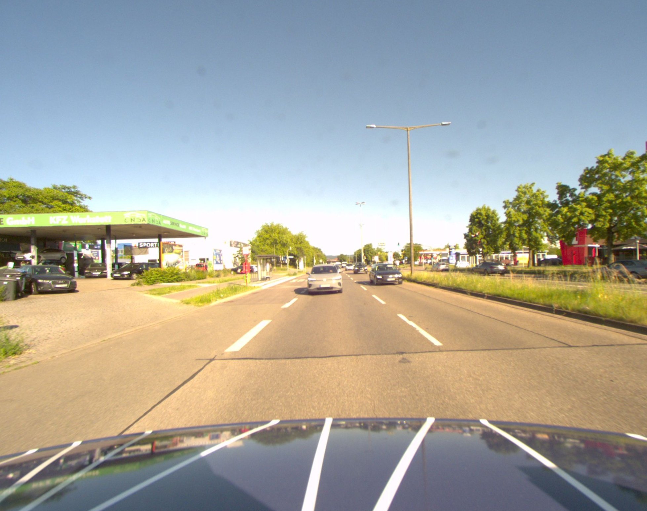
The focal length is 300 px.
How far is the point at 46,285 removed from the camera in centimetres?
1630

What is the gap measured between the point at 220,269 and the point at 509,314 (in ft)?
122

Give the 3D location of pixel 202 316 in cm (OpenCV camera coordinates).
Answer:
(-426, 219, 1065)

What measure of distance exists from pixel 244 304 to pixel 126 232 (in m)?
25.7

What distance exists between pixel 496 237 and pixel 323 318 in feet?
133

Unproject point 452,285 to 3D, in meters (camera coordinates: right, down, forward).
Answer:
(6.48, 1.54, 14.85)

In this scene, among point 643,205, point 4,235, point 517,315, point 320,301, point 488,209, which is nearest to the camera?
point 517,315

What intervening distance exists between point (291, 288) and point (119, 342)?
14.8 m

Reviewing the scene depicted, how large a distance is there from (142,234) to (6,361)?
107 ft

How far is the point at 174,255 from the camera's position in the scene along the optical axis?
27.7 metres

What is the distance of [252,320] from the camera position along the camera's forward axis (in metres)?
9.66

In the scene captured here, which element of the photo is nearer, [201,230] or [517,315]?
[517,315]

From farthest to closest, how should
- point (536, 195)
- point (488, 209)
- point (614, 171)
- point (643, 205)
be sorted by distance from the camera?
point (488, 209) > point (536, 195) > point (614, 171) > point (643, 205)

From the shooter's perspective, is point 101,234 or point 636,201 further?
point 101,234

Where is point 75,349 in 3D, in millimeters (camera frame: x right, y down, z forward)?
(-5507, 2106, 6725)

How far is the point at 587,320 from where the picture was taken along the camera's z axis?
6661mm

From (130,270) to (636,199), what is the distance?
43283 mm

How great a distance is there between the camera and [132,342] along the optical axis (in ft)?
24.1

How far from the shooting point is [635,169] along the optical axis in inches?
1087

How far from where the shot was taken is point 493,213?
5062 centimetres

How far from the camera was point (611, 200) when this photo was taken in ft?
92.1

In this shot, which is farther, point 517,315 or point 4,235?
point 4,235

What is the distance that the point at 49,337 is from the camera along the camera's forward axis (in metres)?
7.74
